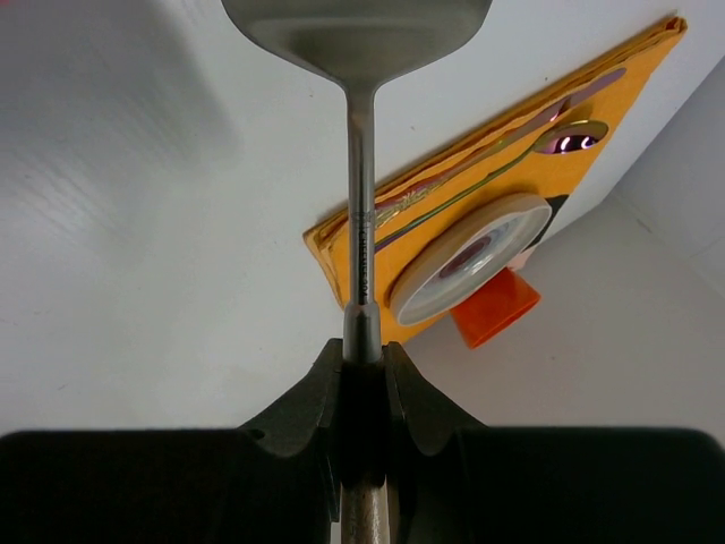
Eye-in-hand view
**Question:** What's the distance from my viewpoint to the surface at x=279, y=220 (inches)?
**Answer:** 9.0 inches

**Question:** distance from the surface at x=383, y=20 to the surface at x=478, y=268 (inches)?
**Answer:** 16.5 inches

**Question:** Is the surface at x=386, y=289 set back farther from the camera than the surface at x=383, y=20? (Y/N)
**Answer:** Y

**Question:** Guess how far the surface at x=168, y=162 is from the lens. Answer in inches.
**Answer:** 6.1 inches

